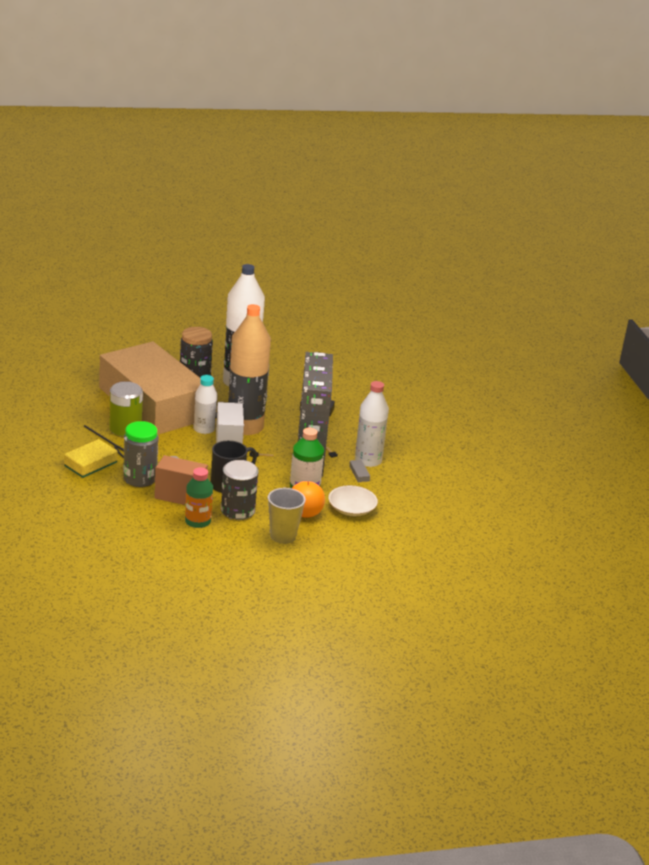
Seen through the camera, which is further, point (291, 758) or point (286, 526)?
point (286, 526)

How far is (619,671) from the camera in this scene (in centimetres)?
276.3

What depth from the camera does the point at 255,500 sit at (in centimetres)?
308.8

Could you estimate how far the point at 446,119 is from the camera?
548.5 centimetres

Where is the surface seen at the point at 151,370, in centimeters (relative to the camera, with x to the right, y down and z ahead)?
(-40.9, -14.7, 342.5)

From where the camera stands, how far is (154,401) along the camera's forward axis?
10.852 feet

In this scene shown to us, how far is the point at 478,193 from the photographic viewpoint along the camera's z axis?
4.850m

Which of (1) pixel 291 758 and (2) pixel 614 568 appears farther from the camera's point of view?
(2) pixel 614 568

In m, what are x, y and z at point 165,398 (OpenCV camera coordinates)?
(-0.365, -0.078, 3.318)

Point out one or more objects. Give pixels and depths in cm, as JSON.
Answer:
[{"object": "box", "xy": [155, 382], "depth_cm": 337.8}, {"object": "block", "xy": [174, 478], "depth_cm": 308.7}]

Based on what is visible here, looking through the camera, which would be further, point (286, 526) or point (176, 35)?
point (176, 35)

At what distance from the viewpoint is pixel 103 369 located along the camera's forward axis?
347.2cm

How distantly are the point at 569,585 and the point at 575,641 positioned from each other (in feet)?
0.599

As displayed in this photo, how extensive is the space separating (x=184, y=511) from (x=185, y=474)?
3.26 inches

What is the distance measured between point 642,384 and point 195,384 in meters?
1.170

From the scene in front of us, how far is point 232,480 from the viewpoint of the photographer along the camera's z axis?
303.1cm

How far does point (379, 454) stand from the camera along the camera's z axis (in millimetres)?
3307

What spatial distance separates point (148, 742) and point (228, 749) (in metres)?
0.139
